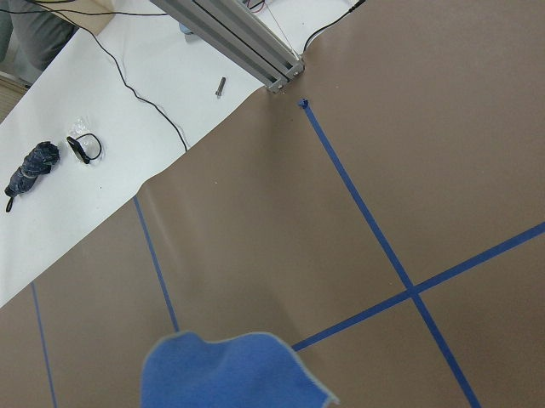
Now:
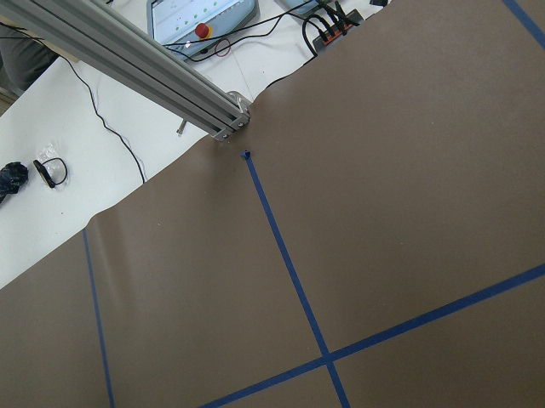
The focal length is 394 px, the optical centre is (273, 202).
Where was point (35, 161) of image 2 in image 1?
[68, 138]
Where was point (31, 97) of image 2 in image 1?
[54, 73]
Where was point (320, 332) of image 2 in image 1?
[402, 267]
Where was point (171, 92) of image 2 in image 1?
[236, 38]
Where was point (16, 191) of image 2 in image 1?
[49, 171]
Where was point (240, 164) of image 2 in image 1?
[298, 113]
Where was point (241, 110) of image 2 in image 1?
[297, 58]
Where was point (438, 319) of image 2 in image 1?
[528, 241]
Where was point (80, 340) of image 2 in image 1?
[145, 303]
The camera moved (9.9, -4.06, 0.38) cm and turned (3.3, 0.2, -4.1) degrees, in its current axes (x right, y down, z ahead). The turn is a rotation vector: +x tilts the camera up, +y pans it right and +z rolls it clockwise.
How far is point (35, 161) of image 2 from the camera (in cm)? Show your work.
Match in image 1: (68, 138)
Lens distortion: small
With the camera's turn undone = (68, 138) rotated by (-3.3, -0.2, 4.1) degrees = (72, 147)
Parallax in x = 72 - 35 = 37 px
Pixels from centre = 72 - 273 = -201 px
Depth = (focal length * move right - pixels from centre * move ahead) / parallax = (394 * 9.9 - (-201) * 0.38) / 37 = (3900.6 - (-76.38)) / 37 = 3976.98 / 37 = 107.5 cm
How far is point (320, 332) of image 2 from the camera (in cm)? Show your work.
Match in image 1: (402, 267)
Lens distortion: small
With the camera's turn undone = (402, 267) rotated by (-3.3, -0.2, 4.1) degrees = (396, 300)
Parallax in x = 396 - 320 = 76 px
Pixels from centre = 396 - 273 = 123 px
Depth = (focal length * move right - pixels from centre * move ahead) / parallax = (394 * 9.9 - 123 * 0.38) / 76 = (3900.6 - 46.74) / 76 = 3853.86 / 76 = 50.7 cm
